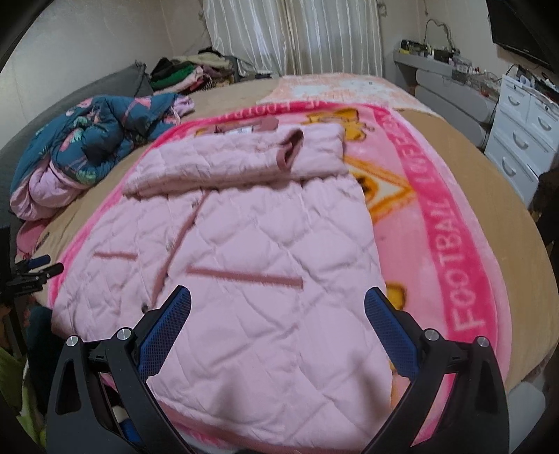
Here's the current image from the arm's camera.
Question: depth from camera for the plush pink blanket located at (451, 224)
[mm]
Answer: 262 mm

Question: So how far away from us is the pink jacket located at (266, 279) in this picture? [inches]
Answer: 8.9 in

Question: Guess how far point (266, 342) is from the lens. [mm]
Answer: 175 mm

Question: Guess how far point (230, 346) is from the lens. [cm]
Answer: 17.3 cm

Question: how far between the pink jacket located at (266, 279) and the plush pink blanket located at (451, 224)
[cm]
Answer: 30.1 cm

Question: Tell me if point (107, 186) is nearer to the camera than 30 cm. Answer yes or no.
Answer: No

